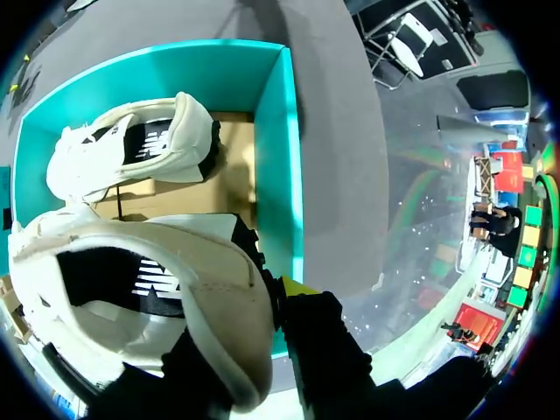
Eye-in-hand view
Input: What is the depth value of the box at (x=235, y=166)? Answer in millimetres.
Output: 248 millimetres
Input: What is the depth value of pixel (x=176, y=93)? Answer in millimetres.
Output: 164 millimetres
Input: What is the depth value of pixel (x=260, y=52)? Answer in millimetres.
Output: 117 millimetres
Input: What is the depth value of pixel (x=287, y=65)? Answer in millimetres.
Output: 120 millimetres
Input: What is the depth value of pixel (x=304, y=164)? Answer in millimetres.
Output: 283 millimetres
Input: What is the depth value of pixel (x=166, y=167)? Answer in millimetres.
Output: 154 millimetres
